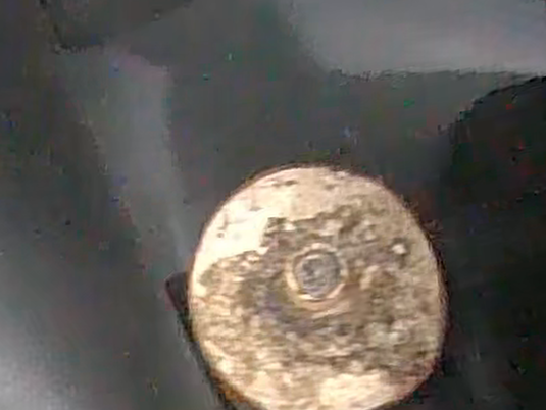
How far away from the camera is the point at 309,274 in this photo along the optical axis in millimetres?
440

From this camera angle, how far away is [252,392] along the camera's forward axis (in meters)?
0.437

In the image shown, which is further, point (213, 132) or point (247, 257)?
point (213, 132)

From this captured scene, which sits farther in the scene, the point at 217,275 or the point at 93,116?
the point at 93,116

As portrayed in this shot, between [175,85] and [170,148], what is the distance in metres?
0.051

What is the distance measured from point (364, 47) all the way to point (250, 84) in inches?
3.74

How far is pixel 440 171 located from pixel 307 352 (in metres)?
0.258

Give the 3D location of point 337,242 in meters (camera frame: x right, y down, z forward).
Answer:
(0.037, 0.021, 0.467)

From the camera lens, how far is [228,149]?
660mm

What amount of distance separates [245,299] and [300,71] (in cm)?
26.0

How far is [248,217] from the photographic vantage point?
47.1 cm

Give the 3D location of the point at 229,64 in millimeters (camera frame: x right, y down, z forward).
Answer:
(-35, -112, 649)

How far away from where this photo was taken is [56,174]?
651 millimetres

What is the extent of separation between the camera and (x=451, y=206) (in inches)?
25.42

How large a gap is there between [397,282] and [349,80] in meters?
0.244

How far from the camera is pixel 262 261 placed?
0.459m

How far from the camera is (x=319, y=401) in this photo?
439mm

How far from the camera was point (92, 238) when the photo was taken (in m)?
0.655

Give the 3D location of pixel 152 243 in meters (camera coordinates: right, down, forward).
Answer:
(-0.098, 0.031, 0.659)

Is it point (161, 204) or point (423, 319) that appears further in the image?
point (161, 204)

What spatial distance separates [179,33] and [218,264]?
255mm
